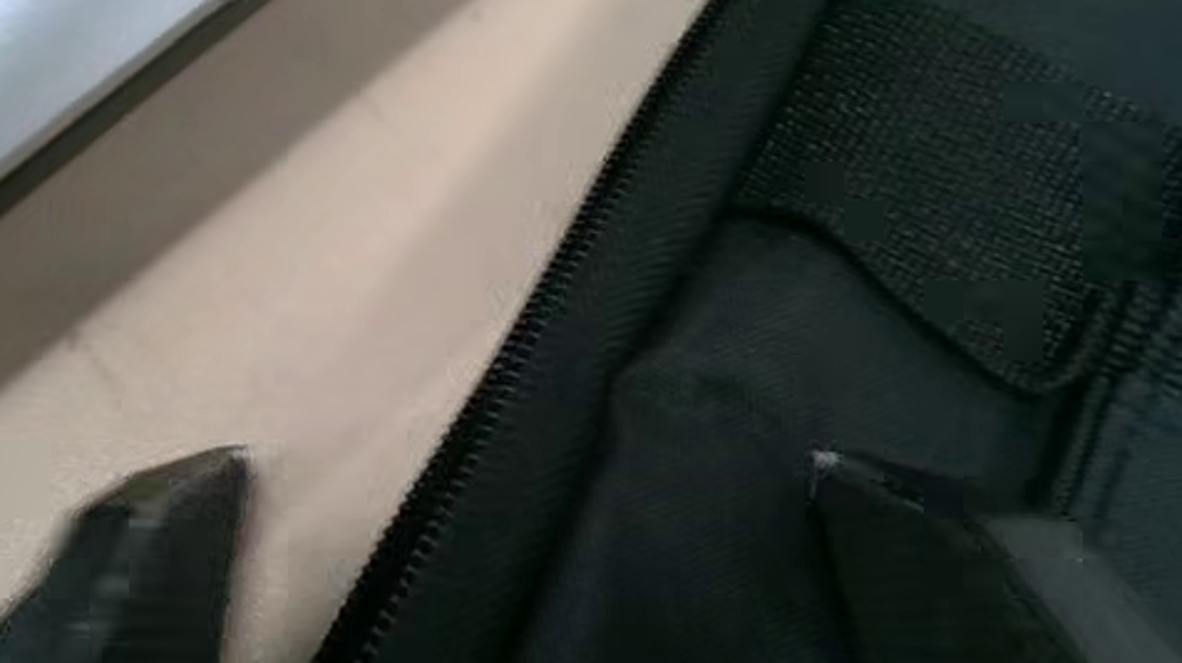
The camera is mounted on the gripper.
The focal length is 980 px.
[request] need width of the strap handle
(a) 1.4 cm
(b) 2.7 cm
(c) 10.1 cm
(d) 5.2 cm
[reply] (d) 5.2 cm
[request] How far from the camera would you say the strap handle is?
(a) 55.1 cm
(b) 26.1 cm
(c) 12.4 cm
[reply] (c) 12.4 cm
